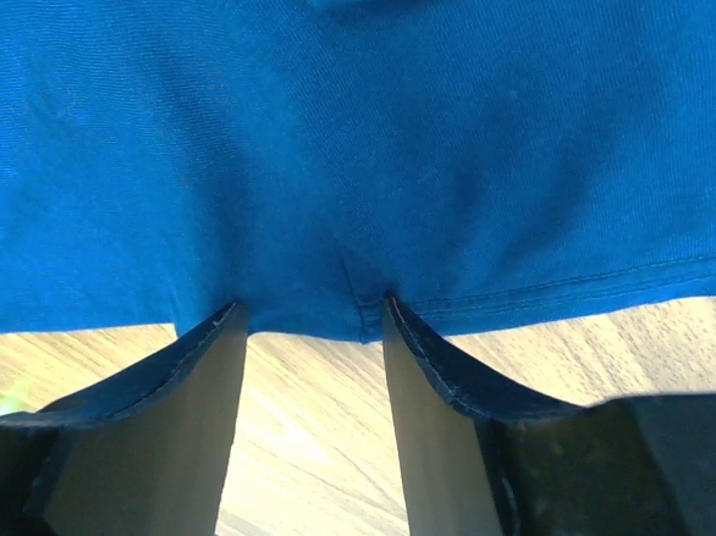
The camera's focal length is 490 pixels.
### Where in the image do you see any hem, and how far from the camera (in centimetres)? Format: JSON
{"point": [474, 313], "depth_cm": 15}

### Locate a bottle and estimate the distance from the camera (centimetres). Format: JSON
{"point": null, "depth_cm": null}

